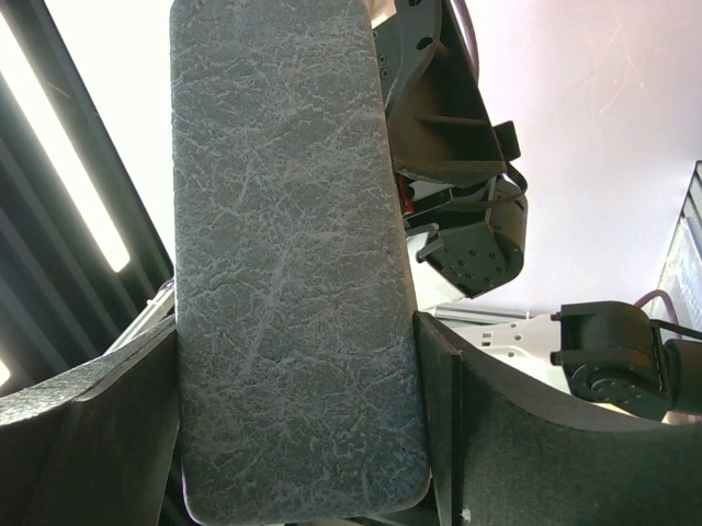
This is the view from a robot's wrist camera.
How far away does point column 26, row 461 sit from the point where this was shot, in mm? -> Approximately 59 millimetres.
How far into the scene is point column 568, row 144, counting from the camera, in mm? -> Roughly 632 millimetres.
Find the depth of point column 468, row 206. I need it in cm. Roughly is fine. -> Its depth is about 32 centimetres.
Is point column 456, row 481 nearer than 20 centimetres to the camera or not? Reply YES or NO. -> YES.
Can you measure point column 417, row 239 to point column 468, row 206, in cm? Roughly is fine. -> Somewhere around 6 centimetres.
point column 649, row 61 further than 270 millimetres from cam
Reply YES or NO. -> YES.
